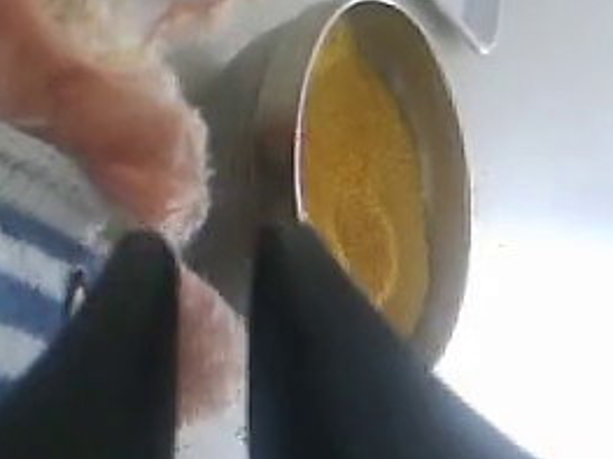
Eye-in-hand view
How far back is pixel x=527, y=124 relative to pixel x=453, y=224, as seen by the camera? 0.277 meters.
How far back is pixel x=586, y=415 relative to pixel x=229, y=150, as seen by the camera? 0.390 meters.
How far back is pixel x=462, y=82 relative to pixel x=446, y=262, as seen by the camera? 0.182 meters.
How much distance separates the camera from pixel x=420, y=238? 0.505 meters.
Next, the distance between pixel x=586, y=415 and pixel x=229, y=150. 0.471 meters.
